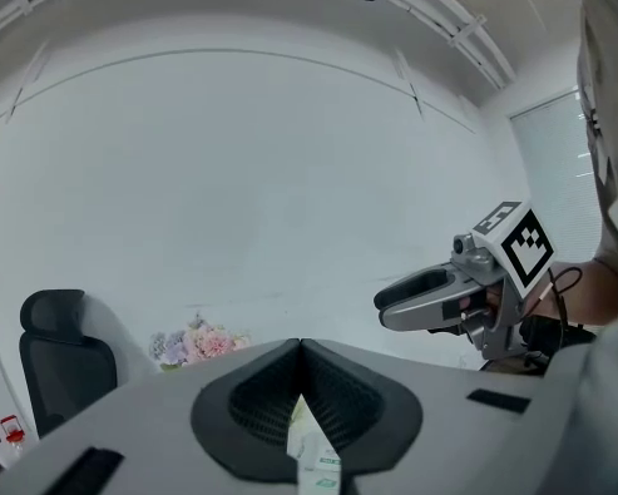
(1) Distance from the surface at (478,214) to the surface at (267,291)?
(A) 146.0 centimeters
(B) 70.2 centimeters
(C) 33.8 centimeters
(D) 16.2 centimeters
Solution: (A) 146.0 centimeters
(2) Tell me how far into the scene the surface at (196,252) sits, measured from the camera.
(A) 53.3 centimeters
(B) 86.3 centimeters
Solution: (A) 53.3 centimeters
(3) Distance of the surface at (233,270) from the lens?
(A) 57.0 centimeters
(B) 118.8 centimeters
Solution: (A) 57.0 centimeters
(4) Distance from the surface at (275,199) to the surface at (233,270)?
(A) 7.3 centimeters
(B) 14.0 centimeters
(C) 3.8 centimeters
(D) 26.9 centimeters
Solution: (D) 26.9 centimeters
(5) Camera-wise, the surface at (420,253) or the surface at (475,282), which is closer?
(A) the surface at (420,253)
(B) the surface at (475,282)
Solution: (B) the surface at (475,282)
